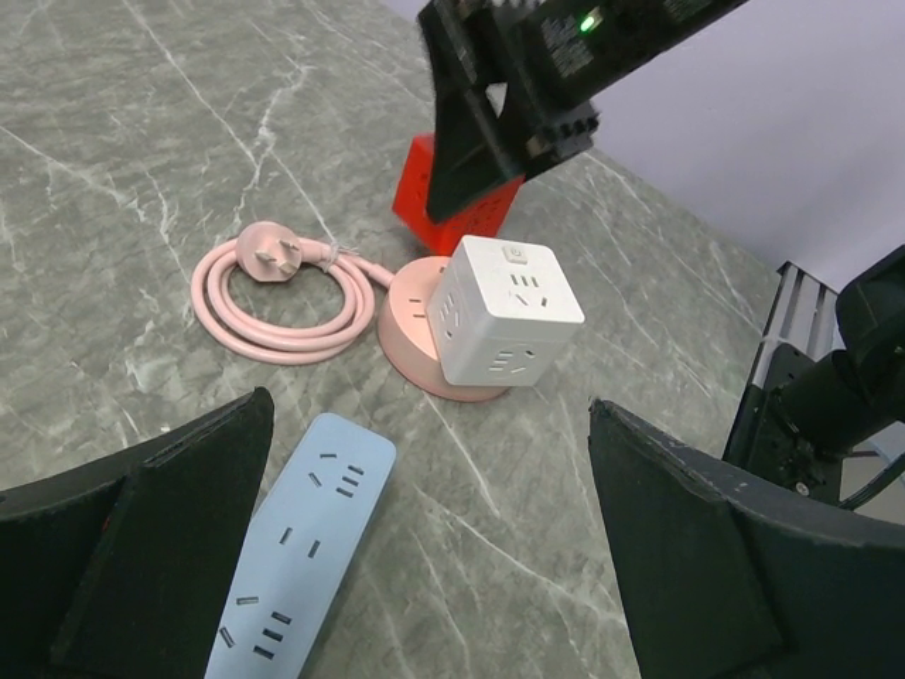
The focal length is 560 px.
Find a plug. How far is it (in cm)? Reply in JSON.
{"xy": [504, 311], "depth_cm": 26.8}
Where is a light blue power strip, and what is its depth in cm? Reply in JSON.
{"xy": [306, 529], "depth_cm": 23.0}
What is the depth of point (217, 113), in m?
0.444
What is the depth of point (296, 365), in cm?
31.4
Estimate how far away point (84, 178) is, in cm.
35.0
